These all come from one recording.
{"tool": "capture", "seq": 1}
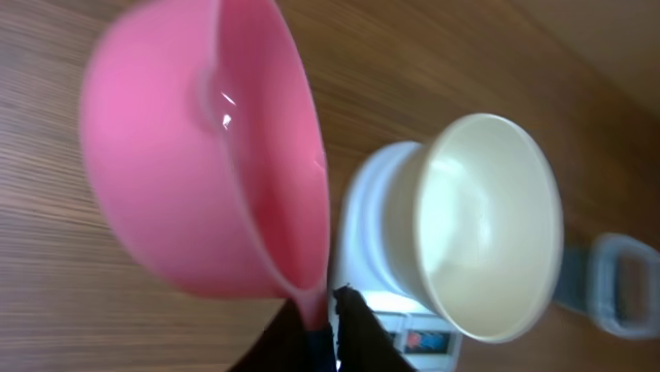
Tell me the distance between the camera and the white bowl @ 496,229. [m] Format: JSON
{"result_m": 0.320}
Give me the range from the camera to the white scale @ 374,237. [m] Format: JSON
{"result_m": 0.275}
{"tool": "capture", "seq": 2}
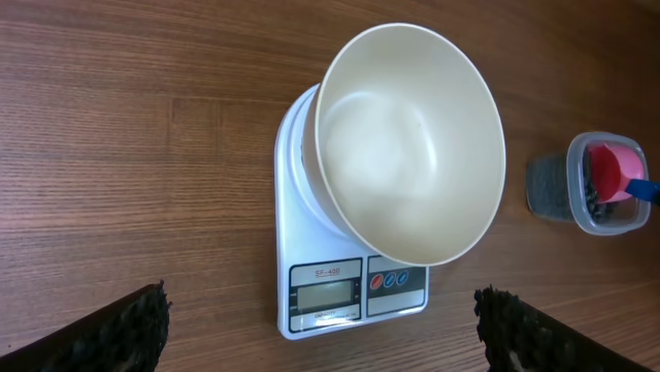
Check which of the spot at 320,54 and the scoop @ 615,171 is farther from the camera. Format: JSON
{"result": "scoop @ 615,171"}
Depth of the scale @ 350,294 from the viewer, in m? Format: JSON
{"result_m": 0.289}
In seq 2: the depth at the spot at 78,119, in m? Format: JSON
{"result_m": 0.228}
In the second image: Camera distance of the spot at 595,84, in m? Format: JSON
{"result_m": 0.538}
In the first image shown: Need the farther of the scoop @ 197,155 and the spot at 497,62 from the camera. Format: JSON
{"result": "spot at 497,62"}
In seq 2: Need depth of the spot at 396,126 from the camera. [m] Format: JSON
{"result_m": 0.296}
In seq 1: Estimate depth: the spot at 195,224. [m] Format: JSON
{"result_m": 0.087}
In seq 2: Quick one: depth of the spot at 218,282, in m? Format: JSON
{"result_m": 0.260}
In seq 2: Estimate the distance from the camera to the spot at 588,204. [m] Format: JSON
{"result_m": 0.383}
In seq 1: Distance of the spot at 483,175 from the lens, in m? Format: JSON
{"result_m": 0.314}
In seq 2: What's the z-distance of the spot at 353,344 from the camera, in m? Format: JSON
{"result_m": 0.308}
